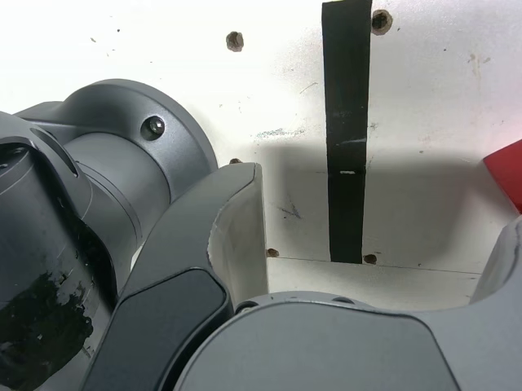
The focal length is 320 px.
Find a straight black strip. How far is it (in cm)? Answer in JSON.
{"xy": [347, 19], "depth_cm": 13.3}
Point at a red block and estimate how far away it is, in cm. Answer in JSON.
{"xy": [502, 163], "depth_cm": 14.4}
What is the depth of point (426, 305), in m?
0.215
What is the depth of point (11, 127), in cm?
10.2
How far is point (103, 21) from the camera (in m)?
0.158
